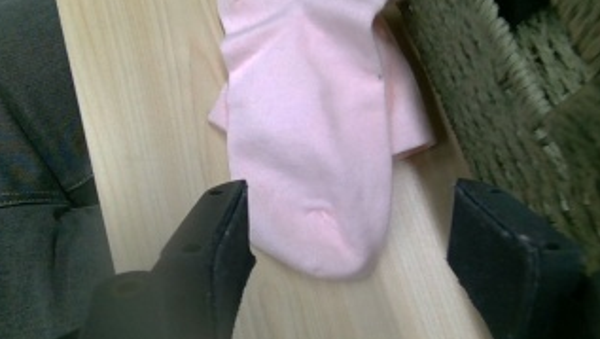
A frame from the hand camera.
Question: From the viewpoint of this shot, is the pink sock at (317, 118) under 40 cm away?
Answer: Yes

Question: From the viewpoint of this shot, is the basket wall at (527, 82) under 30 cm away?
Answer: Yes

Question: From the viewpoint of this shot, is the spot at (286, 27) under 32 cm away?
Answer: Yes

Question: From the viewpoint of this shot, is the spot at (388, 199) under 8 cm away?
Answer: No

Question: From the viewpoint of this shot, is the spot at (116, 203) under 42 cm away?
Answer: Yes

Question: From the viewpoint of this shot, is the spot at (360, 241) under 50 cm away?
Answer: Yes

